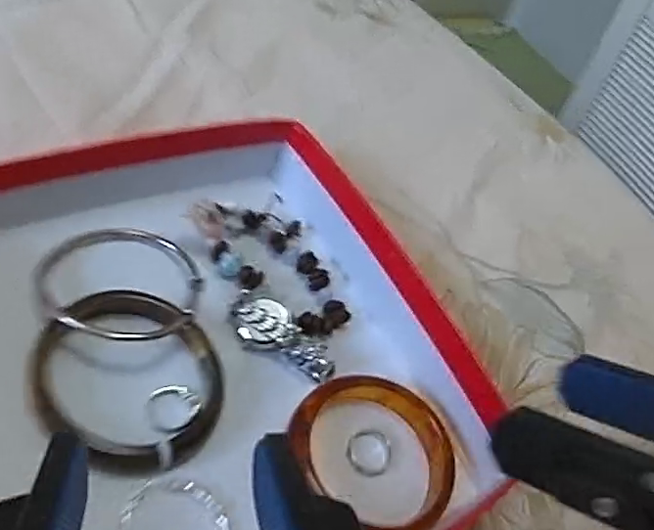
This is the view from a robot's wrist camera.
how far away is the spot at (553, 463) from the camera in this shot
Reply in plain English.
13.3 cm from the camera.
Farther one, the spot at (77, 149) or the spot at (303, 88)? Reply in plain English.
The spot at (303, 88) sits farther back.
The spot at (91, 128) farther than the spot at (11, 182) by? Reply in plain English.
The spot at (91, 128) is farther by 6.9 cm.
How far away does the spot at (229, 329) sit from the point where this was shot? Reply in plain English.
It's about 25.4 cm away.
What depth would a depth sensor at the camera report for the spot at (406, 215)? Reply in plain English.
Maybe 32.9 cm.
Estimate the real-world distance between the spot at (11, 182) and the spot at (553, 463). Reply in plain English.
About 22.3 cm, straight-line.
